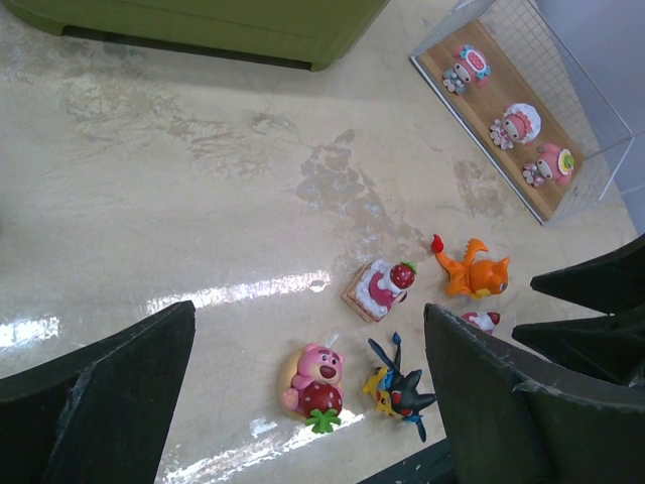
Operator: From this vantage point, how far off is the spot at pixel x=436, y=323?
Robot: 128 millimeters
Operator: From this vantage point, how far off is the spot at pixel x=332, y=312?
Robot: 367 millimeters
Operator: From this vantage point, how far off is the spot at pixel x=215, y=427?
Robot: 295 millimeters
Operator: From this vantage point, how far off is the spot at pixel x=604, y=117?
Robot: 598 millimeters
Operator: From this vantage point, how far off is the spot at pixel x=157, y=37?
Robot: 349 millimeters
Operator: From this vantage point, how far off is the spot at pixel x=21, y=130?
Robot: 297 millimeters
